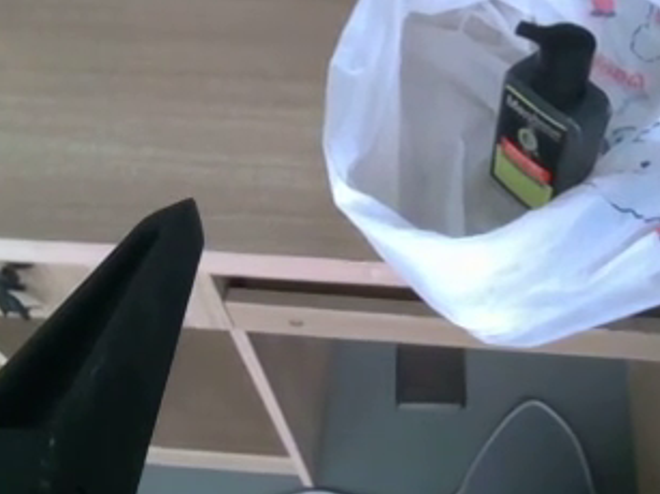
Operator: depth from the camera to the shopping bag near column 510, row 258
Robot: It's about 367 mm away.
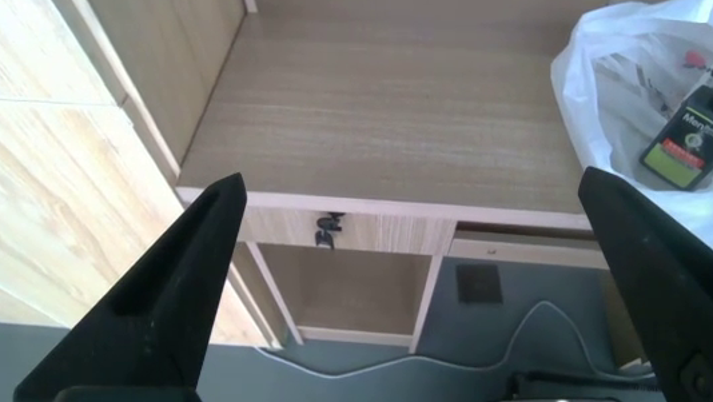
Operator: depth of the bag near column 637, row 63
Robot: It's about 571 mm away.
